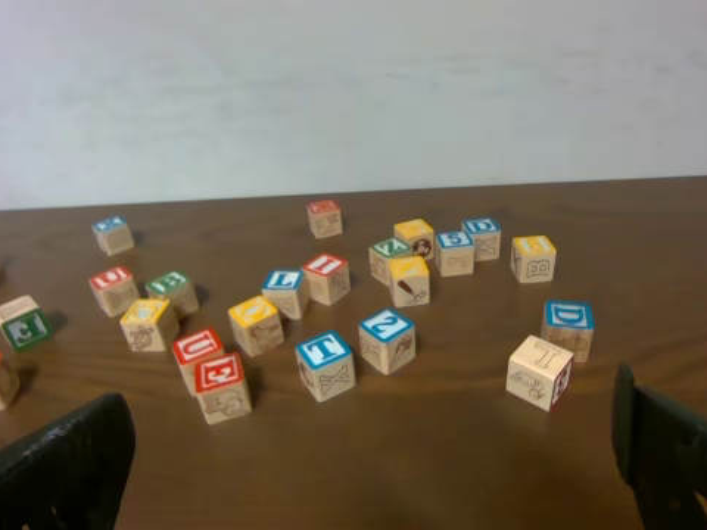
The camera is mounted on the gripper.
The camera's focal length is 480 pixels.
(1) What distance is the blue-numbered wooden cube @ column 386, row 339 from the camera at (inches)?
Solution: 12.8 inches
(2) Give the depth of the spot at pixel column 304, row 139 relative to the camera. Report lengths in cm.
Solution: 59.4 centimeters
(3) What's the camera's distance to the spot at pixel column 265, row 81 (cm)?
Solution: 56.1 centimeters
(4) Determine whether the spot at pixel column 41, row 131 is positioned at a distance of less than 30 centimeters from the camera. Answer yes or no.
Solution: No
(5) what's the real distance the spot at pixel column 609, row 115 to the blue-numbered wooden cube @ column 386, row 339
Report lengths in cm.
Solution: 42.9 centimeters
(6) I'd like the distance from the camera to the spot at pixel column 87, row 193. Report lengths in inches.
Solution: 25.8 inches
